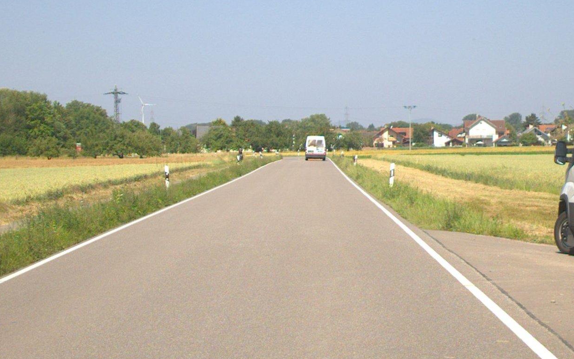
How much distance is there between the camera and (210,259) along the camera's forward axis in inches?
810

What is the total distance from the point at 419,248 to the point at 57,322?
9621mm

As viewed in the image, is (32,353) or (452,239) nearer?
(32,353)

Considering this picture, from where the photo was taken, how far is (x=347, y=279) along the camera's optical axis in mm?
17611

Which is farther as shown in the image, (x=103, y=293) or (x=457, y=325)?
(x=103, y=293)

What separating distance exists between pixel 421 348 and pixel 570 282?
634cm

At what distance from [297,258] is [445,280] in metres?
3.15

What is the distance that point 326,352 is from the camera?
38.1 feet

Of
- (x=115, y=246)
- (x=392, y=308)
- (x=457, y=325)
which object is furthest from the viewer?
(x=115, y=246)

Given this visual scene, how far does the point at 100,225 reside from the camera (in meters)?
28.8

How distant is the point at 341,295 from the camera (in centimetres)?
1576

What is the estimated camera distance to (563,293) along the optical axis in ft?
53.8

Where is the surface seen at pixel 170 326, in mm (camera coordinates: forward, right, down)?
(13250, -959, 1207)

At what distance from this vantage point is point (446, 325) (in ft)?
43.9

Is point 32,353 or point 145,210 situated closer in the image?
point 32,353

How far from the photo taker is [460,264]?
19884 millimetres

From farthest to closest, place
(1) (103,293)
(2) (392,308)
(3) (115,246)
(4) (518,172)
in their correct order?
1. (4) (518,172)
2. (3) (115,246)
3. (1) (103,293)
4. (2) (392,308)

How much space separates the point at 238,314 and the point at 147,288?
3249 millimetres

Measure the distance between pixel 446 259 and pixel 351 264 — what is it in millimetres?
1643

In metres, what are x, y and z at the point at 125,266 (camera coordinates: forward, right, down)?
(20.15, -2.03, 1.08)

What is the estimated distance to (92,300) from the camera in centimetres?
1593

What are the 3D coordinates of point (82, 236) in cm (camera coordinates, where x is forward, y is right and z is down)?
(2640, -337, 92)

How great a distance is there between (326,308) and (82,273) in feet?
19.3
